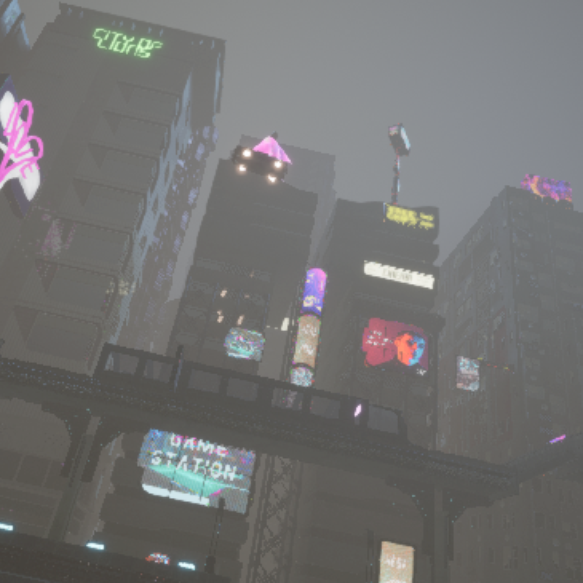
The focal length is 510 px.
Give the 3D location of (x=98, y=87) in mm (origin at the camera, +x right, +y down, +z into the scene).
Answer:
(-26240, -27159, 68812)

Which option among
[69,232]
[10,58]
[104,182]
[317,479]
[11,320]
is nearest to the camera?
[317,479]

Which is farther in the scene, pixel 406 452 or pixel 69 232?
pixel 69 232

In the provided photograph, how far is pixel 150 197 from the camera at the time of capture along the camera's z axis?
2528 inches

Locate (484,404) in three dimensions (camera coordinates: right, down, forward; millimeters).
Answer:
(20534, 12491, 56653)

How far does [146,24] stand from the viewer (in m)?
76.8

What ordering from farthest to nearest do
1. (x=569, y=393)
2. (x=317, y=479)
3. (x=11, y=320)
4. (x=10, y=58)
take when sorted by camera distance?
(x=10, y=58) > (x=569, y=393) > (x=11, y=320) > (x=317, y=479)

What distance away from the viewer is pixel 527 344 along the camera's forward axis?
5353 cm

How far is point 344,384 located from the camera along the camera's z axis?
4960 cm

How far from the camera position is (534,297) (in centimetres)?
5689

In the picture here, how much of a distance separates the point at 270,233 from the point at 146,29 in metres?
43.5

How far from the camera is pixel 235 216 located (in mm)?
56791

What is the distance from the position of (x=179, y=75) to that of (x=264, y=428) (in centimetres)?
5660

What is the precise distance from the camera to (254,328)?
51.2 m

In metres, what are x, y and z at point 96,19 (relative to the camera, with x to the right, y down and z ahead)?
(-28.86, -39.35, 75.78)

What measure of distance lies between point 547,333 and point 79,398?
157 feet

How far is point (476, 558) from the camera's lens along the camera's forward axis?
156ft

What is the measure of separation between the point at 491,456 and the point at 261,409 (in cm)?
2860

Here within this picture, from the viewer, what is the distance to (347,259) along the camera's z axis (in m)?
56.2

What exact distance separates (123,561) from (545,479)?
37.1 meters

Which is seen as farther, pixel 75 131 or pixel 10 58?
pixel 10 58

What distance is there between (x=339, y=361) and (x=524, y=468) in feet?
66.0

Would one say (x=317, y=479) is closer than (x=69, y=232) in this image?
Yes
